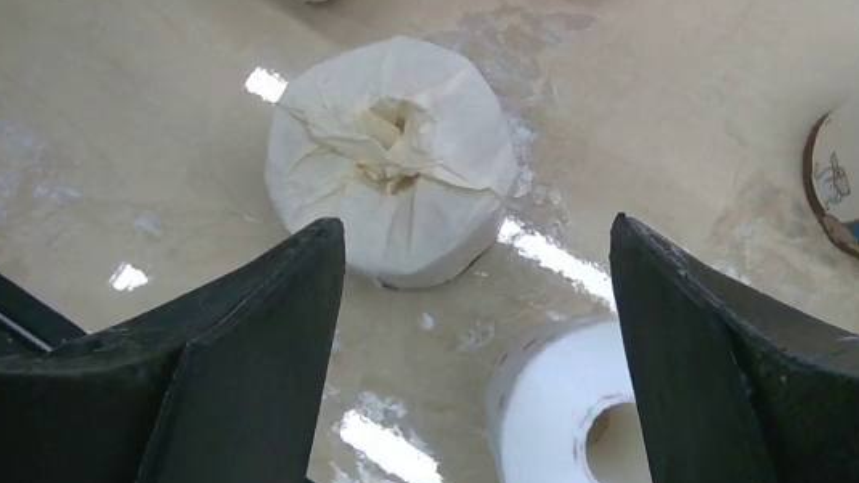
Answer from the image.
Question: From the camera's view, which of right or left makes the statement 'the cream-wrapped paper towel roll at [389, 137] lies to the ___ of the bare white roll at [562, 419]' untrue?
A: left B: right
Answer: B

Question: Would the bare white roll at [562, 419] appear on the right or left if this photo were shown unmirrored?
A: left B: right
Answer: B

